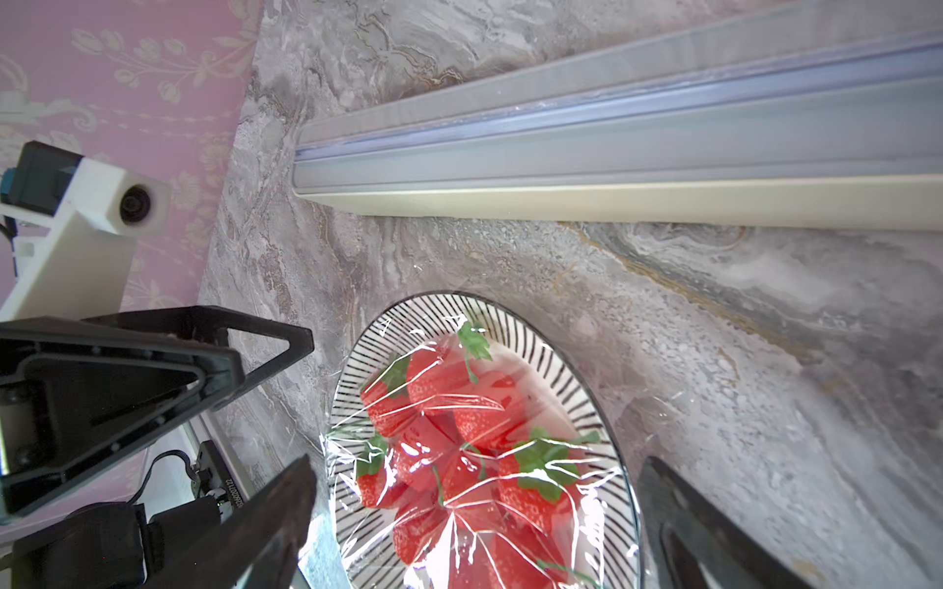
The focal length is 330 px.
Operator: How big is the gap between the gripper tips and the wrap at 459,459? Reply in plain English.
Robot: About 3.2 inches.
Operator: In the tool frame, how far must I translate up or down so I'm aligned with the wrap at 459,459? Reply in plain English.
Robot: Move 2.4 inches down.
